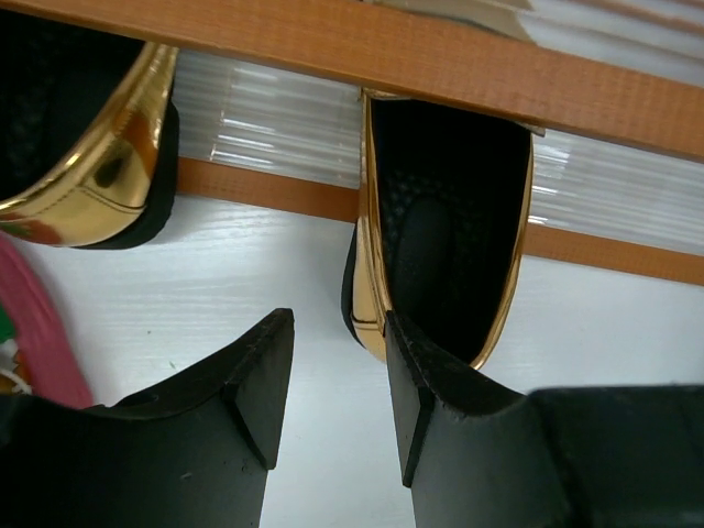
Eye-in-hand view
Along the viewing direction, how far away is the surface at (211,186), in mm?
251 millimeters
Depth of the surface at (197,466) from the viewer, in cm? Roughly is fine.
6 centimeters
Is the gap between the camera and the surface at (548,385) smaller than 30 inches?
yes
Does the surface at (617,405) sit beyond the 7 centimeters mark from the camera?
no
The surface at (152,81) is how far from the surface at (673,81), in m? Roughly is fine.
0.18 meters
